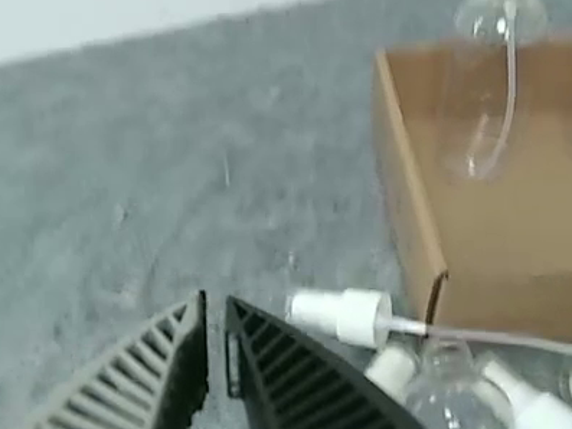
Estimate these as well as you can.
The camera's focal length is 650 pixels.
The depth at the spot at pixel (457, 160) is thirty-one centimetres.
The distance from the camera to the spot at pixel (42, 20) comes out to forty-one centimetres.
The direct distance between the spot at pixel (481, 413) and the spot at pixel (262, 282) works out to ten centimetres.
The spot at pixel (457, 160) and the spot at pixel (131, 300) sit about sixteen centimetres from each other.
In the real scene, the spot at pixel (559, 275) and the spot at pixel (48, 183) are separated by twenty-four centimetres, point to point.
